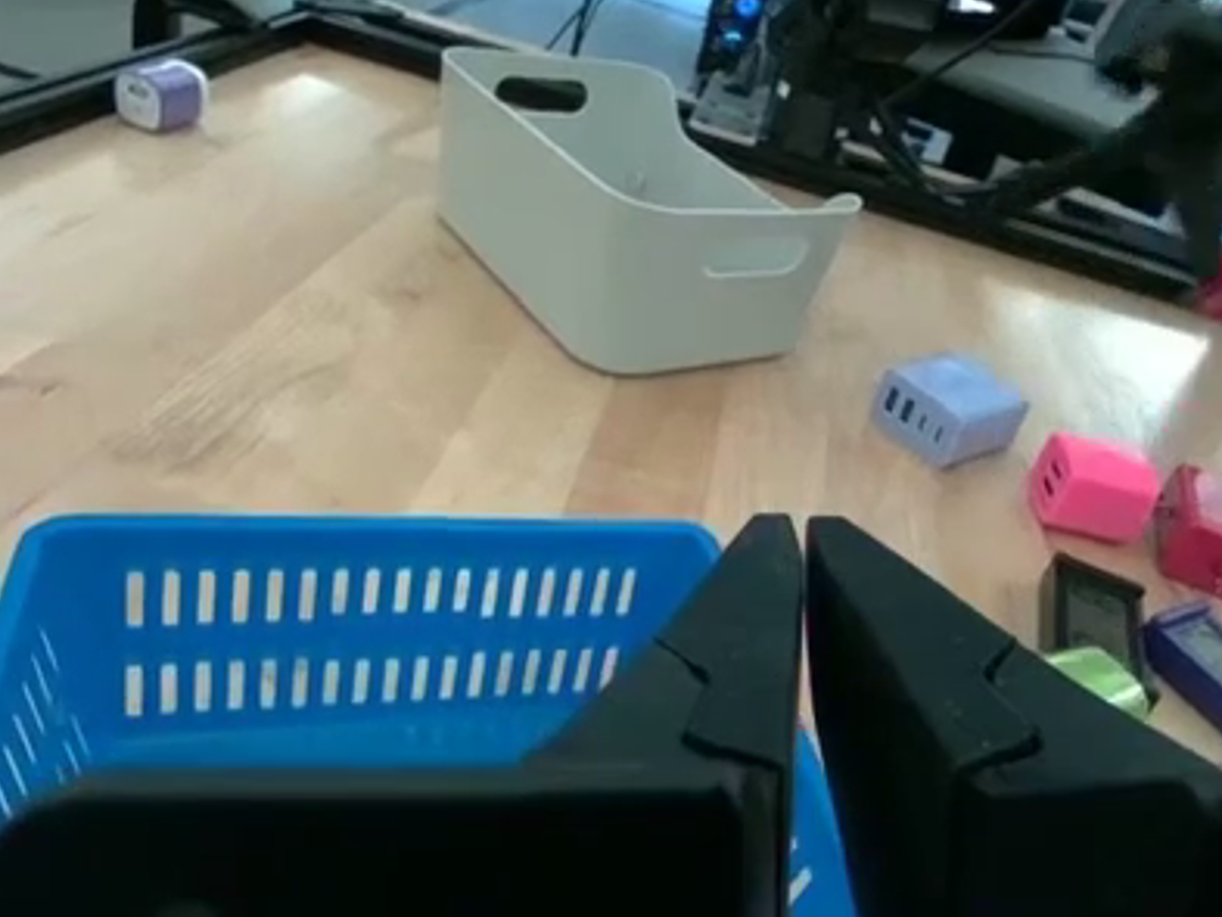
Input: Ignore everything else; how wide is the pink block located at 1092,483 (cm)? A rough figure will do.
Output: 5 cm
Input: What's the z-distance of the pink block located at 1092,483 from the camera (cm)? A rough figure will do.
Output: 41 cm
